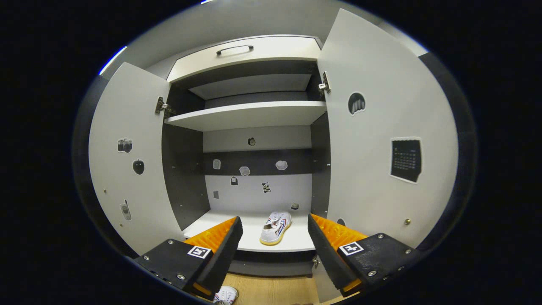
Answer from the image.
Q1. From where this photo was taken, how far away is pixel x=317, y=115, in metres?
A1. 0.364

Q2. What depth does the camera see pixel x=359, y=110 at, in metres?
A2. 0.149

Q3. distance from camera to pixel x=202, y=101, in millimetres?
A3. 531

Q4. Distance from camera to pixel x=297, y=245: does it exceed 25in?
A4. nope

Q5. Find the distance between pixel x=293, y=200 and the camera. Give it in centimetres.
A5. 57.5

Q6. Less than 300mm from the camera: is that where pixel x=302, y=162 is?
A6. nope

